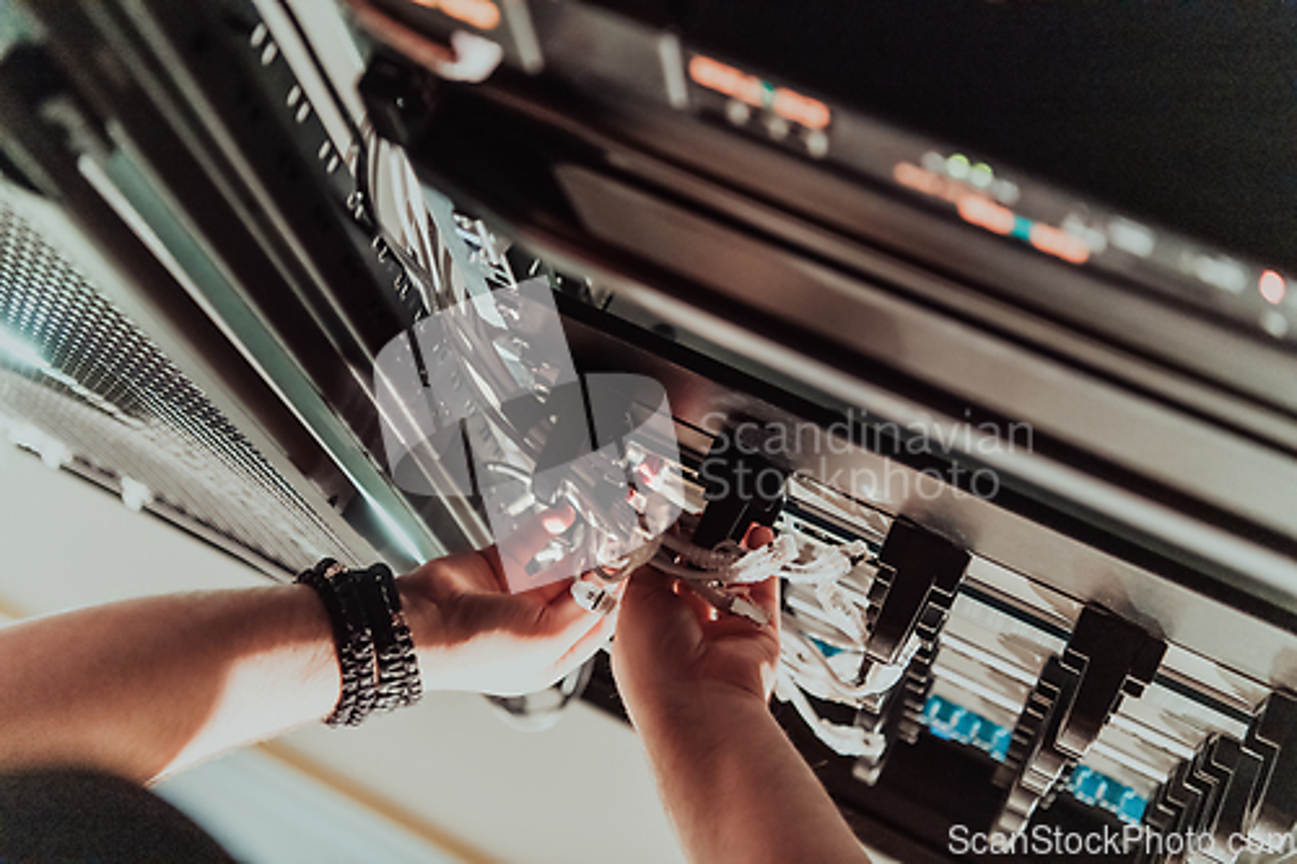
Depth estimate for the black bead bracelet located at (367, 639), please.
=> 40.8 centimetres.
